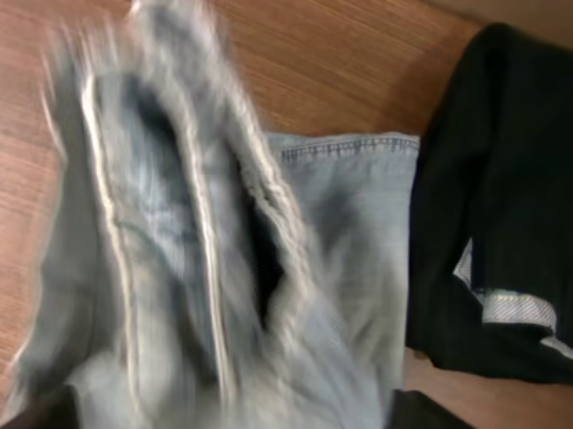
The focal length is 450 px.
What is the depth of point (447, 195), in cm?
33.2
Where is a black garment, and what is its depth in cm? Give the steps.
Position in the image: (557, 234)
Opposite edges: (550, 382), (559, 49)
Size in the image = √((559 − 550)² + (382 − 49)²) = 333 px
Real size ≈ 25.8 cm
Depth = focal length × real size / size in the image = 450 × 25.8 / 333 = 34.9 cm
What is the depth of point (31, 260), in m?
0.33
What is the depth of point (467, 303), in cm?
32.4
